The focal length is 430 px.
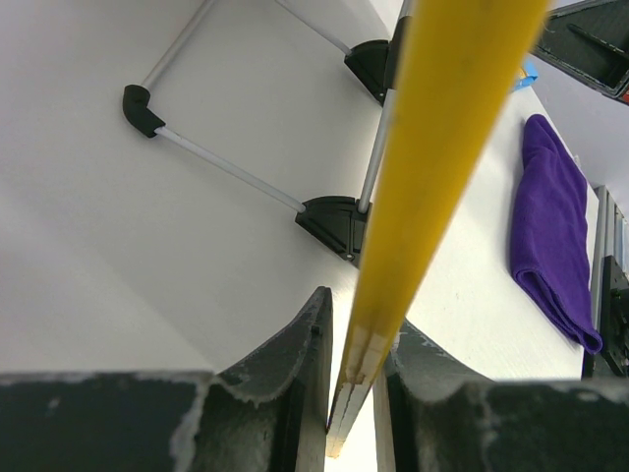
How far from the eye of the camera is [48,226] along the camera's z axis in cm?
16.9

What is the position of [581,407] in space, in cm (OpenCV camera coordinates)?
(2.0, 1.3, 3.0)

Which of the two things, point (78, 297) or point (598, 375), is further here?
point (598, 375)

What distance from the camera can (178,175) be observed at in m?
0.21

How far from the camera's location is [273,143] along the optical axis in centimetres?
25.5

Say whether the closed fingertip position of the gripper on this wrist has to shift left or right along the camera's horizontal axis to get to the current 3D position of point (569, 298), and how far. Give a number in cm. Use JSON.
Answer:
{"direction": "right", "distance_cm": 25.0}

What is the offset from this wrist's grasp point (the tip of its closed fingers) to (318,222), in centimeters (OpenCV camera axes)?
(-1.0, -2.6, 9.0)

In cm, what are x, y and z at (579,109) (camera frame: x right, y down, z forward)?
(45.4, -21.7, 68.2)

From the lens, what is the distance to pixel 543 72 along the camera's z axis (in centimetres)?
67.9

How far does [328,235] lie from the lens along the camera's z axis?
241 millimetres

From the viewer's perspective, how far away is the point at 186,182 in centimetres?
21.1

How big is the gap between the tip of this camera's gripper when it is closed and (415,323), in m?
0.14

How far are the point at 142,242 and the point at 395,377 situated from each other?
0.15 metres

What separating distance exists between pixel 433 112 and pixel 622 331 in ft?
1.92

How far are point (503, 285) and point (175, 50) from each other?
31.1 cm

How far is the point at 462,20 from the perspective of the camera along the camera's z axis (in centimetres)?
3.3

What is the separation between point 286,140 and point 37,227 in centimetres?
13.9

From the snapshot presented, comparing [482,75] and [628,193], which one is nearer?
[482,75]

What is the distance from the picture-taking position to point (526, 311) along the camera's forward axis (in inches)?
14.74

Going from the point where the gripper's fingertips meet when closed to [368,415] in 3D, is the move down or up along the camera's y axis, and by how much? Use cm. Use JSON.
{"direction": "down", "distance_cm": 7.8}

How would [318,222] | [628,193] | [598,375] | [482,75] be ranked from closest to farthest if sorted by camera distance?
[482,75] → [318,222] → [598,375] → [628,193]

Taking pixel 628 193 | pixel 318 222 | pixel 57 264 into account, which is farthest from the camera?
pixel 628 193

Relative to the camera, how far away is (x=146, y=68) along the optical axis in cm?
22.0

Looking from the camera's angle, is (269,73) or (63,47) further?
(269,73)

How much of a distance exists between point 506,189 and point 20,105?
1.360 feet

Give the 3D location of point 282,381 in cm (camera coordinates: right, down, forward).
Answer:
(-0.5, 2.3, 6.7)

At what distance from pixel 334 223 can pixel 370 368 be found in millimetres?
166
